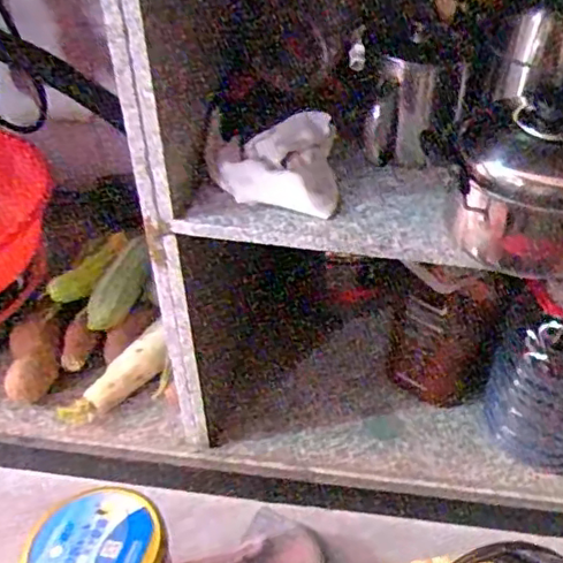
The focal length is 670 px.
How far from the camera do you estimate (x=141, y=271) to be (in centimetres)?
95.9

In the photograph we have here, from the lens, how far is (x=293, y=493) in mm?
876

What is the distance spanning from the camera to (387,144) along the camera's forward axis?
2.232ft

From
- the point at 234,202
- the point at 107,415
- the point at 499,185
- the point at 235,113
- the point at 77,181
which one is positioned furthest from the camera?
the point at 77,181

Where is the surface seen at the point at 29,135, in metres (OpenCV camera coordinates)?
(-0.410, -0.242, 1.168)

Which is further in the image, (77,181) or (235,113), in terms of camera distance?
(77,181)

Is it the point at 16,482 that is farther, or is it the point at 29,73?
the point at 29,73

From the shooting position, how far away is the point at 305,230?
62.4 cm

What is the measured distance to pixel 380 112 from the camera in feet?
2.15

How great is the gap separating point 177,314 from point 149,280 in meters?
0.24

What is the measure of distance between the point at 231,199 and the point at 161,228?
0.234 ft

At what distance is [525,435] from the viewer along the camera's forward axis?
847 mm

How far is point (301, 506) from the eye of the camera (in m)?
0.88

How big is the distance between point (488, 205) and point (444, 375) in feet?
1.30

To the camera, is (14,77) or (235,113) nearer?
(235,113)

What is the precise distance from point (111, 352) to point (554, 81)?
676 millimetres

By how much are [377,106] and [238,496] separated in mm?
537

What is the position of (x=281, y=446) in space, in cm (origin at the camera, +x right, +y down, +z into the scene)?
(0.2, 21.3, 87.2)

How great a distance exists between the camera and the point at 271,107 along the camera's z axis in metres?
0.78

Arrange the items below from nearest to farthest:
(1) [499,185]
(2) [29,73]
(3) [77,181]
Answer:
(1) [499,185]
(2) [29,73]
(3) [77,181]

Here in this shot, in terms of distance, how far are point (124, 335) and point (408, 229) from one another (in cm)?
49.9

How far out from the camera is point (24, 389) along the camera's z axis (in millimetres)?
962

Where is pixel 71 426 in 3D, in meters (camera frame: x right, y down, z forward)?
(-0.267, 0.188, 0.911)
